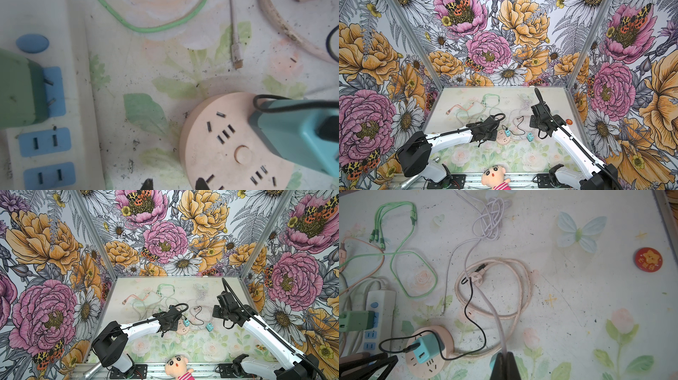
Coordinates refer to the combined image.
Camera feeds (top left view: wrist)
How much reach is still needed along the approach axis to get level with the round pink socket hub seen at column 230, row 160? 3 centimeters more.
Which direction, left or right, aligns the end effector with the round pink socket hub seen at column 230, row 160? For the round pink socket hub seen at column 230, row 160, it's right.
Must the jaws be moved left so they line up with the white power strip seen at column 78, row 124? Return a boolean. true
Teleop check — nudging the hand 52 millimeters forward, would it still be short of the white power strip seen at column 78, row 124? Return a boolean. false
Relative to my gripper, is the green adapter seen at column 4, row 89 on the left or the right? For the green adapter seen at column 4, row 89, it's left.
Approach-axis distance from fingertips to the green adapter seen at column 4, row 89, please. 1 centimeter or so.
